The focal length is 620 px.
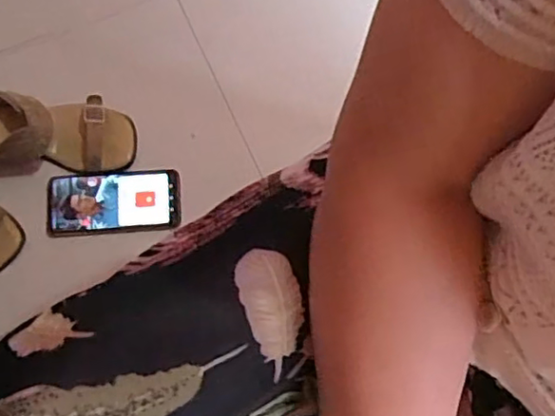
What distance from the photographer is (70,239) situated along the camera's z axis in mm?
775

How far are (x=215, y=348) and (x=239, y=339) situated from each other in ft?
0.039

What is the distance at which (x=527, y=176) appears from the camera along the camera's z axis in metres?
0.207

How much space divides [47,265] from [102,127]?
0.612ft

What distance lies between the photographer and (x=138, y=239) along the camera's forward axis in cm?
77.7

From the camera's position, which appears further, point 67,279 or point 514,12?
point 67,279

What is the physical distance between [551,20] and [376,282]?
157mm

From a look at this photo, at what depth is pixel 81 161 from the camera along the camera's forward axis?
0.811 m

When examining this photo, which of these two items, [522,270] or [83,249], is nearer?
[522,270]

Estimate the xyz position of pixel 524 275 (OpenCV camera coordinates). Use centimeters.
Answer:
(10.2, 2.8, 25.8)

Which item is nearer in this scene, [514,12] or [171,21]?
[514,12]

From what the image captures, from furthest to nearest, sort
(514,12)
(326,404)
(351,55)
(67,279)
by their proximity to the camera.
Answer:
1. (351,55)
2. (67,279)
3. (326,404)
4. (514,12)

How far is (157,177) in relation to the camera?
800mm

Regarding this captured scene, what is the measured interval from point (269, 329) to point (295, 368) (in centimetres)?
2.7

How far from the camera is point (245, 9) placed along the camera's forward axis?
0.882 metres

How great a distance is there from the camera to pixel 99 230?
0.778 meters

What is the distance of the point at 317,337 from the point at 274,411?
0.139 ft

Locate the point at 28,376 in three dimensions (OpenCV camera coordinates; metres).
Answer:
(-0.108, 0.074, 0.268)

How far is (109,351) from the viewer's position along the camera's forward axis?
0.909ft

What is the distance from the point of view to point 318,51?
877 millimetres

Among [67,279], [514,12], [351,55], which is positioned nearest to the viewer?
[514,12]

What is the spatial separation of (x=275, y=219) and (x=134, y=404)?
113 millimetres

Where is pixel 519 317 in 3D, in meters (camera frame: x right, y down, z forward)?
(0.107, 0.048, 0.275)
